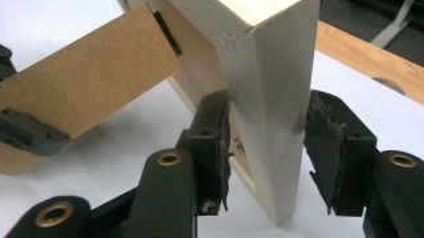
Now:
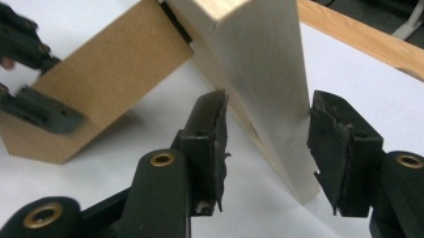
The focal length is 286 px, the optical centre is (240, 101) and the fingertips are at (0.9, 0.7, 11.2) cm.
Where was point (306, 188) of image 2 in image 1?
[284, 207]
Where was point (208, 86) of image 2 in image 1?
[184, 100]
